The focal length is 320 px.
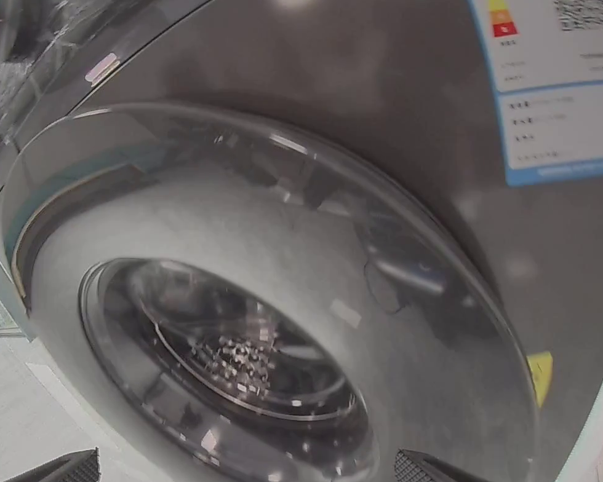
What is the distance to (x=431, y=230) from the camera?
0.144 meters

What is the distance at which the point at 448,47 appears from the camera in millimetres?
113

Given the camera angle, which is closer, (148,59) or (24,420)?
(148,59)

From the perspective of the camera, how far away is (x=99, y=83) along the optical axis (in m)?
0.155

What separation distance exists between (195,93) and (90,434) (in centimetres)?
119.1

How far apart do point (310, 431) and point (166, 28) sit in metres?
0.396

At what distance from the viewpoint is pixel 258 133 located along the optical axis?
0.485 feet

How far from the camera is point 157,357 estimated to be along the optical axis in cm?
34.9

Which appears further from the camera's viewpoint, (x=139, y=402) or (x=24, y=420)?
(x=24, y=420)

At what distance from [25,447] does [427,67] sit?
156.1 cm

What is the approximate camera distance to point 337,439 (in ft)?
1.028

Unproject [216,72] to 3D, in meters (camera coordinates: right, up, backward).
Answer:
(-0.037, 0.081, -0.141)

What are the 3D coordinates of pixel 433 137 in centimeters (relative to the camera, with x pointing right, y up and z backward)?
(5.5, 4.3, -13.0)

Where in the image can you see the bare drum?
(238, 367)

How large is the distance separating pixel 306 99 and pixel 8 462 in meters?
1.554

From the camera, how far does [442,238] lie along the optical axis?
0.471 feet

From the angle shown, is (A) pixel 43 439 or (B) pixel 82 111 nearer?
(B) pixel 82 111

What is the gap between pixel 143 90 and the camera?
153 mm
